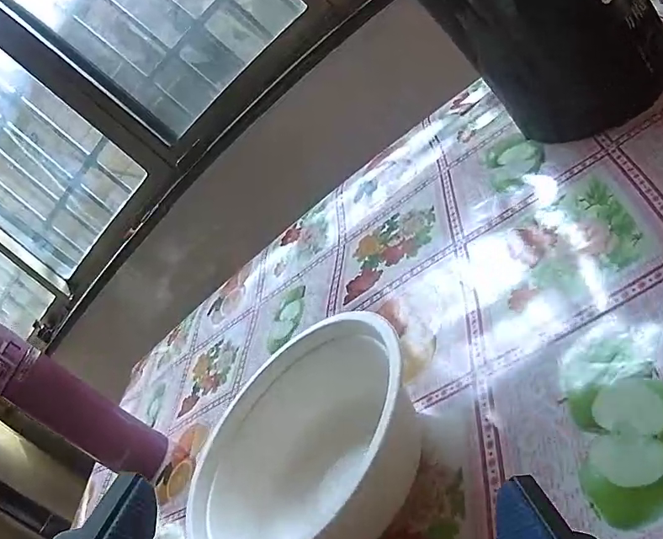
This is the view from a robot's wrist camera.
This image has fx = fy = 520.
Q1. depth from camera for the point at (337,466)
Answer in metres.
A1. about 0.3 meters

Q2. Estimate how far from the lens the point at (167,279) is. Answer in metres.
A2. about 1.5 meters

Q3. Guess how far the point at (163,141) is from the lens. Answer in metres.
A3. about 1.4 meters

